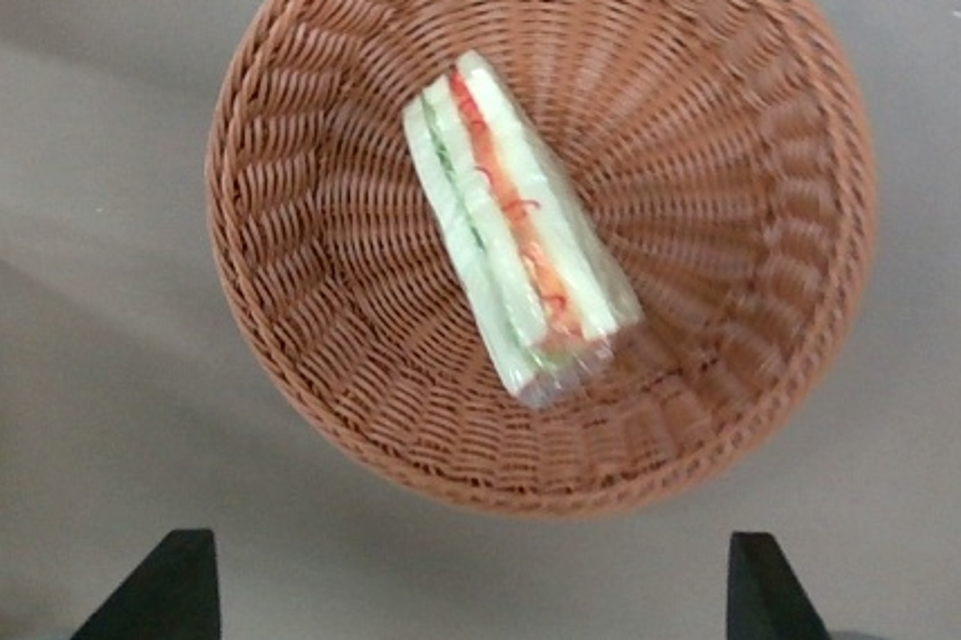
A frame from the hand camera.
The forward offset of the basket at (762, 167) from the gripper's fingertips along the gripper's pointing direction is 25.7 cm.
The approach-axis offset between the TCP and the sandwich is 18.3 cm.
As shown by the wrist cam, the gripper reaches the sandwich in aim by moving up.
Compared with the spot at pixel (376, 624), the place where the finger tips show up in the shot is higher.
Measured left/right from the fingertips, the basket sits 11.5 cm right.
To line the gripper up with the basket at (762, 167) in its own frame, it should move 11.5 cm right and 5.7 cm up.
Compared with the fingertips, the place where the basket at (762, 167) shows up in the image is higher.
